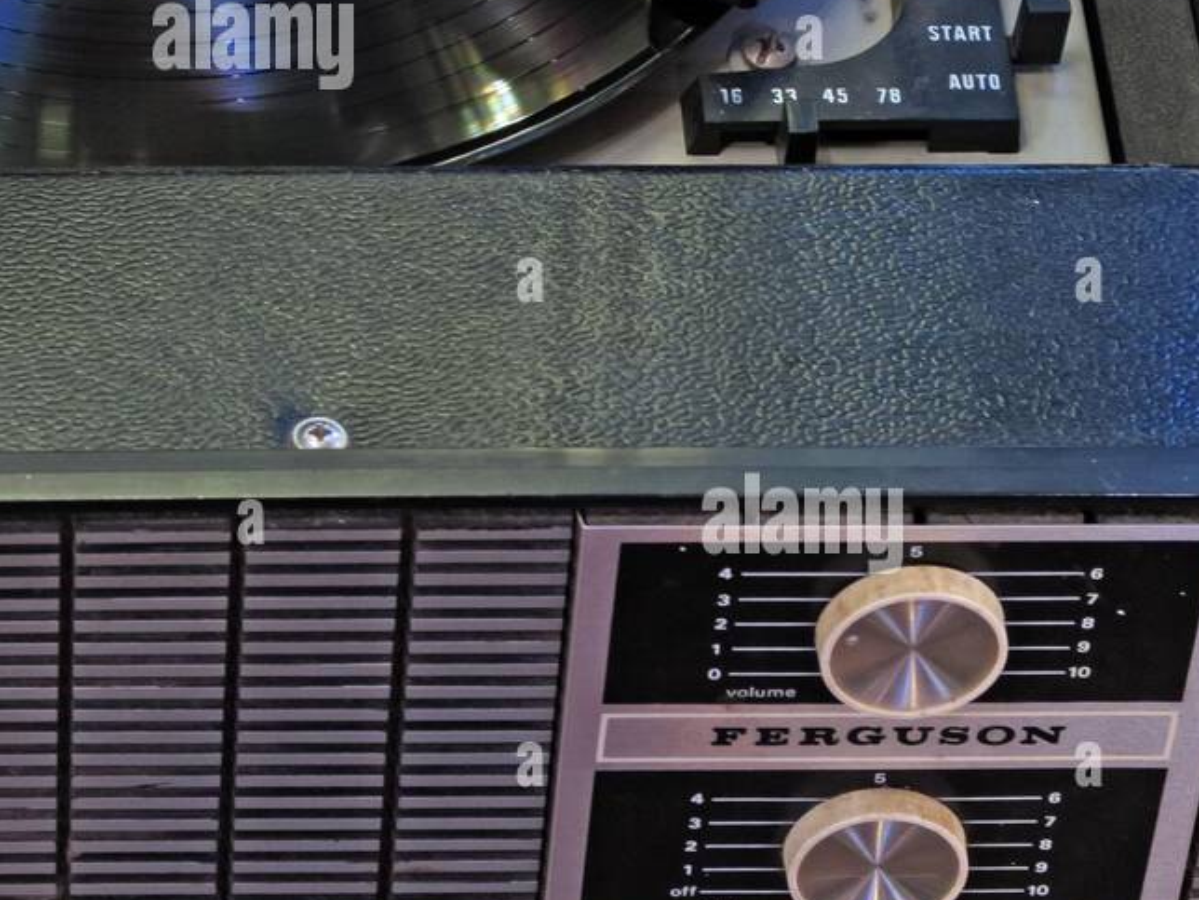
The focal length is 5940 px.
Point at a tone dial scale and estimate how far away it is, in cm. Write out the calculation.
Pixel: (769, 805)
Endpoints: (591, 848), (1147, 839)
Apparent size = √((1147 - 591)² + (848 - 839)²) = 556 px
Actual size ≈ 10.5 cm
Distance from the camera = focal length · actual size / apparent size = 5940 · 10.5 / 556 = 112.2 cm
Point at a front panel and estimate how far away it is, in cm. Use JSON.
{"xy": [276, 740], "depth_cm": 110.3}
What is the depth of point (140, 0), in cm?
115.0
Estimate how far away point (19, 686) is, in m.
1.093
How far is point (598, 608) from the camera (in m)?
1.086
